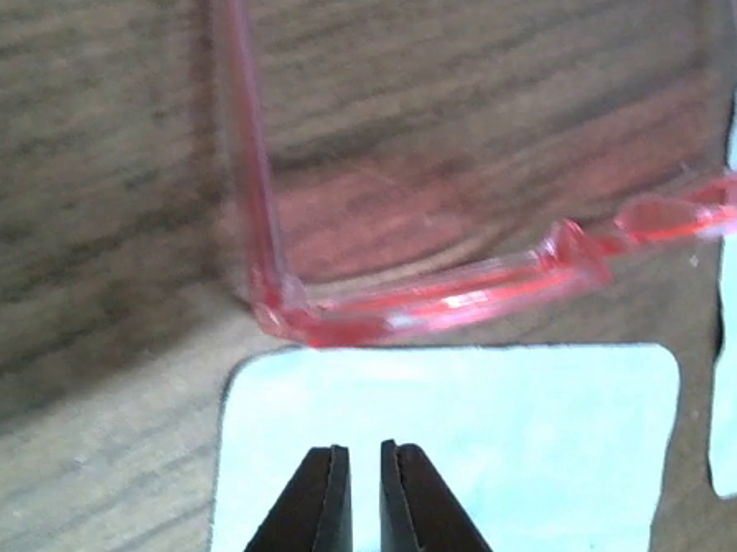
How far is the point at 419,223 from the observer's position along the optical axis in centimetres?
14.5

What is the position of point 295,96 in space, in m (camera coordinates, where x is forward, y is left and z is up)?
(0.127, 0.014, 0.036)

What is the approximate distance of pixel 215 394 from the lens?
13.2 centimetres

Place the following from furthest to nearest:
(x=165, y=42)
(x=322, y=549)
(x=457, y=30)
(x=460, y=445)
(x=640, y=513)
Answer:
1. (x=640, y=513)
2. (x=460, y=445)
3. (x=457, y=30)
4. (x=165, y=42)
5. (x=322, y=549)

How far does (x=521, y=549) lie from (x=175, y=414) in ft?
0.34

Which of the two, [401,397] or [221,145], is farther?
[401,397]

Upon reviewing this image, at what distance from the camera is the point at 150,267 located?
4.78 inches

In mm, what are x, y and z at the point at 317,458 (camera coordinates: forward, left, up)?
(87, 7, -24)

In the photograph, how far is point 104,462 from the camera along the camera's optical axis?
124 mm

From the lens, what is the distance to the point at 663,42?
16.7cm

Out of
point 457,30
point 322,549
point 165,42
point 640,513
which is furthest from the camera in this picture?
point 640,513

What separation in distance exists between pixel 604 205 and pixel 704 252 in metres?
0.04

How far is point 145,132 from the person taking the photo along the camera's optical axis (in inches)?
4.58

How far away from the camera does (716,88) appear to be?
0.18 metres

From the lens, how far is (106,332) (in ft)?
0.39

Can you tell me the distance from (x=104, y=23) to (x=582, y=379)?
14.3 cm

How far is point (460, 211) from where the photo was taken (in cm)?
14.9

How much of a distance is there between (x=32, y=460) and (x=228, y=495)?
3.9 centimetres

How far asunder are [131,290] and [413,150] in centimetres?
6.5

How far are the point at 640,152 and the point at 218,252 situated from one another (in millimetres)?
114

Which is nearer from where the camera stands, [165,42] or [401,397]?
[165,42]

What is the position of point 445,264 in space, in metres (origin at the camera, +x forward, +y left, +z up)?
(0.150, -0.018, 0.003)
